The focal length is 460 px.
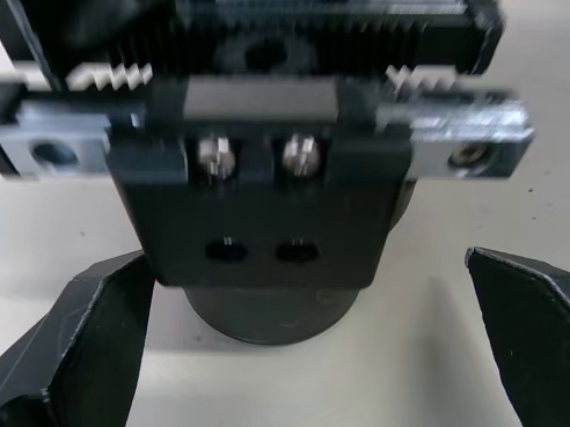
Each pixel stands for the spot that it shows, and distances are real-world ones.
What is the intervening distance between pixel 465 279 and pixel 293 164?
0.07m

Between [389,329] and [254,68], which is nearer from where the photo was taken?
[254,68]

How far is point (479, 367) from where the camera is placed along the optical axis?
0.10 meters

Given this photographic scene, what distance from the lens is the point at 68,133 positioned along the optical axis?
0.215ft

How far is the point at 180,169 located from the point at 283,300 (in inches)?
1.35

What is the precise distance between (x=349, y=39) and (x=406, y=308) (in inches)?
2.51

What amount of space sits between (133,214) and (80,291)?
0.02 meters

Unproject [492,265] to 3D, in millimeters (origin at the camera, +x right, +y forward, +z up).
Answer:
(41, 89, -10)

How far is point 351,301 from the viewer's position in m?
0.10

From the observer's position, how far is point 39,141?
6.7 cm

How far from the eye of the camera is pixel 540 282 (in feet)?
0.24

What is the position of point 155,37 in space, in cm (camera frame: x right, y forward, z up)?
(-2.3, 8.0, 3.1)

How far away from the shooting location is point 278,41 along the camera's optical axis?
0.08 m

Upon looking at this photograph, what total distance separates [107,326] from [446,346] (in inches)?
2.95

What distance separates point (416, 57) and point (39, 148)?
0.214ft

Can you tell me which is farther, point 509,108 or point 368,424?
point 368,424

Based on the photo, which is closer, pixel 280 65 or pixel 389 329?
pixel 280 65

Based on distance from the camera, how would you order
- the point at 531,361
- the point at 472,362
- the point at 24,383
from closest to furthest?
the point at 24,383, the point at 531,361, the point at 472,362

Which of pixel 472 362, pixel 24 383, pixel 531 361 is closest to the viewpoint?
pixel 24 383

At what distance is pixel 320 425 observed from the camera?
0.09 metres

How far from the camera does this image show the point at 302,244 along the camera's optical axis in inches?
2.75

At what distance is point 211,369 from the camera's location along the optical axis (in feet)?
0.33

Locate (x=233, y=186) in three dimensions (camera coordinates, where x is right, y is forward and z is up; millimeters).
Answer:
(-7, 62, 4)
